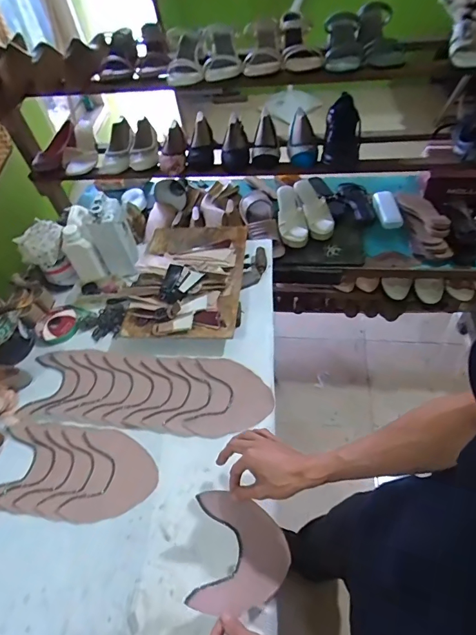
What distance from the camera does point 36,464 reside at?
2.539 ft

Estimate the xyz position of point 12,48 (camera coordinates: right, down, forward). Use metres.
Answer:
(-0.578, -0.691, 1.018)

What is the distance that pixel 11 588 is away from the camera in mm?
657

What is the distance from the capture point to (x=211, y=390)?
826 mm

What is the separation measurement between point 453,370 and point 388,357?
0.265 m

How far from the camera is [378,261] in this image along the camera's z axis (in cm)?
121.6

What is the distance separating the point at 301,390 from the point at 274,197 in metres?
0.774

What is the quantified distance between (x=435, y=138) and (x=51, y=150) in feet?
3.894

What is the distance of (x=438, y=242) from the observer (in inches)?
45.80

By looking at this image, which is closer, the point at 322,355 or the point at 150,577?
the point at 150,577

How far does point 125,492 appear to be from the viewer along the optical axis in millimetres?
732

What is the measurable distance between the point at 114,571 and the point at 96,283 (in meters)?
0.651

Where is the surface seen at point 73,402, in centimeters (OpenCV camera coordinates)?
(-34.8, 18.0, 84.1)

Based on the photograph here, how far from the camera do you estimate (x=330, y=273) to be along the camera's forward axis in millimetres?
1234

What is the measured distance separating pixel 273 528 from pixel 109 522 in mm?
294

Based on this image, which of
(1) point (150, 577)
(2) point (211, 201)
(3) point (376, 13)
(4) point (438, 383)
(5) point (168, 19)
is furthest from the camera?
(5) point (168, 19)

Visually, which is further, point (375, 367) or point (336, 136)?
point (375, 367)

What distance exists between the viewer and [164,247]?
3.490 feet

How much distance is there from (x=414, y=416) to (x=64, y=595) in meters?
0.620

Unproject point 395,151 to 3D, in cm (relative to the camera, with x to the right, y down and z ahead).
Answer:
(48.4, -50.8, 121.8)

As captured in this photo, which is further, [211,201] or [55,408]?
[211,201]

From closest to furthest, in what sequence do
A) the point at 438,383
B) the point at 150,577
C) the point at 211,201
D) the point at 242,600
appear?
the point at 242,600
the point at 150,577
the point at 211,201
the point at 438,383

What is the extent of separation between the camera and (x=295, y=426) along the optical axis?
5.006 feet
